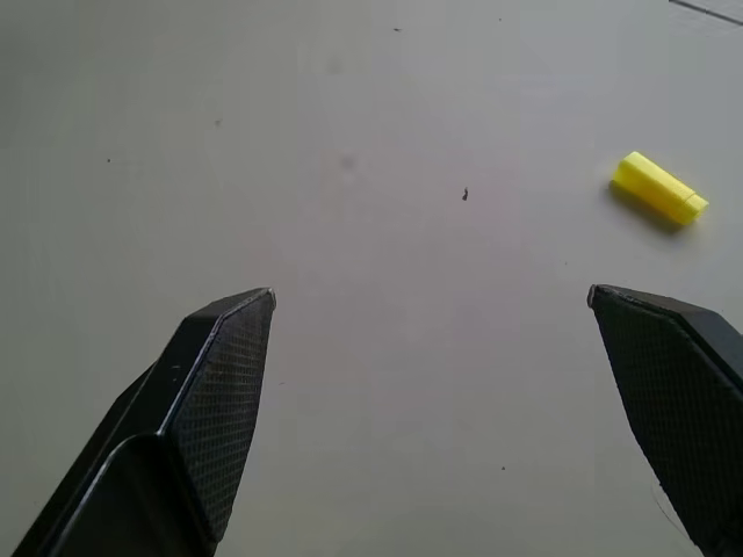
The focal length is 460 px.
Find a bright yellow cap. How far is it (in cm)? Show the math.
Location: (639, 174)
Edge pixels: (619, 164), (697, 216)
Apparent span = √((697 - 619)² + (216 - 164)²) = 94 px
Physical span ≈ 3.3 cm
Distance from the camera = focal length · physical span / apparent span = 460 · 3.3 / 94 = 16.1 cm
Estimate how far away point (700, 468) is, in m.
0.066
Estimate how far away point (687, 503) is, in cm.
6.9
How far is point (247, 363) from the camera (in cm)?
8.4
